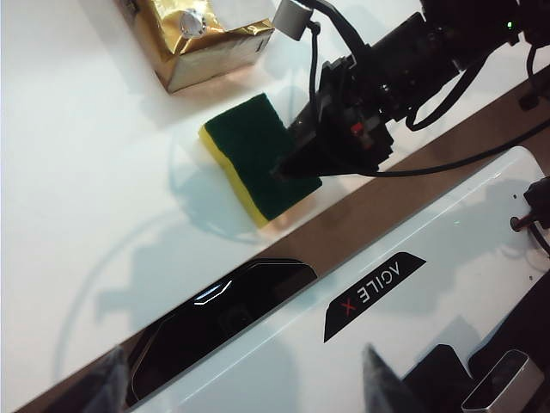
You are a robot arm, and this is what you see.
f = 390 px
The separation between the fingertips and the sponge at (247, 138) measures 271 millimeters.
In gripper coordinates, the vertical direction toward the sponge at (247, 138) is down.
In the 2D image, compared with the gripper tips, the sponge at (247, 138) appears higher.
